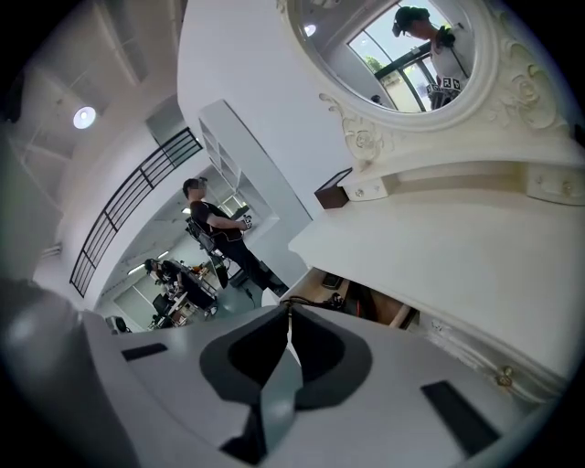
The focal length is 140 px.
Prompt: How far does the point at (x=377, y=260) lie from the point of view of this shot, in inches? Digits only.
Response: 9.9

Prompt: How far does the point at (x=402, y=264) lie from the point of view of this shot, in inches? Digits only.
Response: 8.1

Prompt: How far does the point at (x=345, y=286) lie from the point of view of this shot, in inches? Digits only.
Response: 15.8

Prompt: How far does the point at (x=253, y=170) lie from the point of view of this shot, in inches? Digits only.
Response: 38.7

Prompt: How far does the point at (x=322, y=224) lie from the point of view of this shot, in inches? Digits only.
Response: 21.1

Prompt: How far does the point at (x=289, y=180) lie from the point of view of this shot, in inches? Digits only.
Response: 41.9

